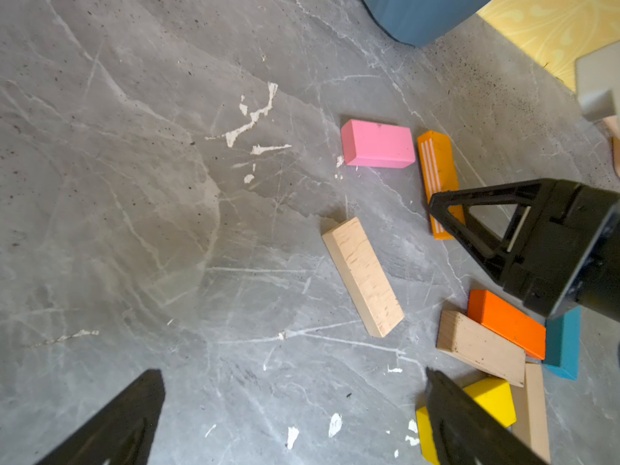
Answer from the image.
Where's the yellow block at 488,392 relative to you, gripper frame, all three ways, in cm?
15.5 cm to the right, 10.9 cm down, 7.1 cm forward

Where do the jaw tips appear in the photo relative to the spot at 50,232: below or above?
below

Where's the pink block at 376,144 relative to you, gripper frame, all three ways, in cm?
6.6 cm to the right, 5.2 cm up, 14.8 cm forward

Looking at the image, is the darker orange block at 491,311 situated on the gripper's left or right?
right

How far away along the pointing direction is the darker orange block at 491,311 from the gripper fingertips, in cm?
around 10.9 cm

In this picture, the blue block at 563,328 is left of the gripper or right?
right

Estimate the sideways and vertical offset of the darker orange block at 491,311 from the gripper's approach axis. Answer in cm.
16.8 cm to the right, 6.8 cm down

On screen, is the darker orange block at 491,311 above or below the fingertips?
above

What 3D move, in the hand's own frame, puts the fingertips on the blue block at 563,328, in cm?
27.0 cm to the right, 11.0 cm down, 13.3 cm forward

